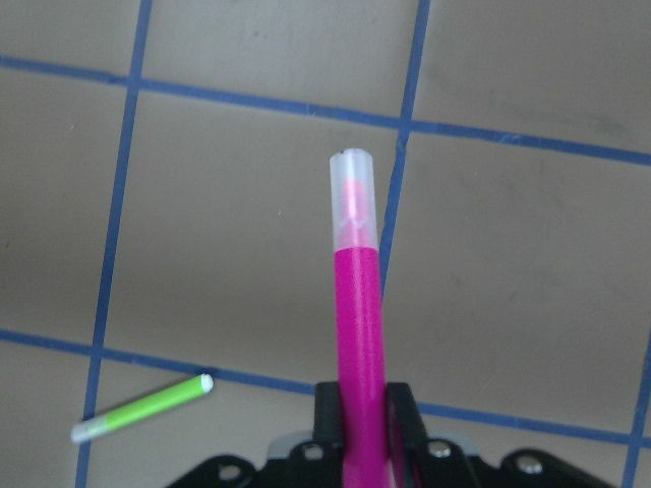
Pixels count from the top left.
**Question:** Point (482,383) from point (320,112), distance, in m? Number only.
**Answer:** 0.270

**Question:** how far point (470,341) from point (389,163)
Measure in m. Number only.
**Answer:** 0.167

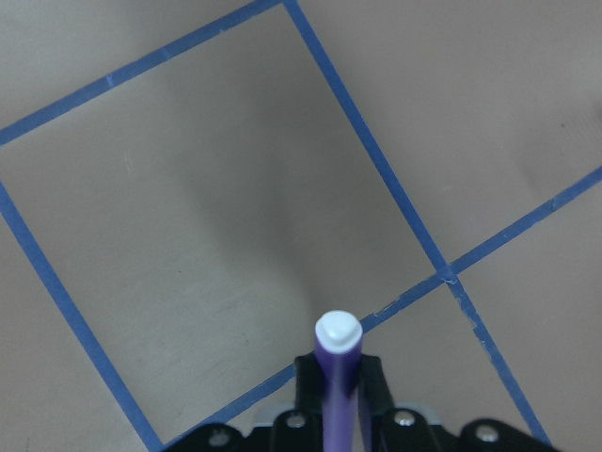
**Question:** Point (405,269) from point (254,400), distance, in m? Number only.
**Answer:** 0.143

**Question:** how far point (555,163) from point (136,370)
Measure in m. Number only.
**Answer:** 0.346

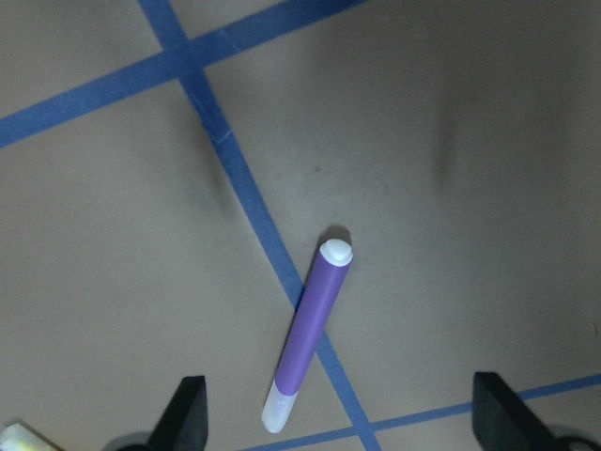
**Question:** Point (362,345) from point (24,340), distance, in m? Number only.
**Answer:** 0.182

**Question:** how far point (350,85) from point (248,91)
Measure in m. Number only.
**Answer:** 0.038

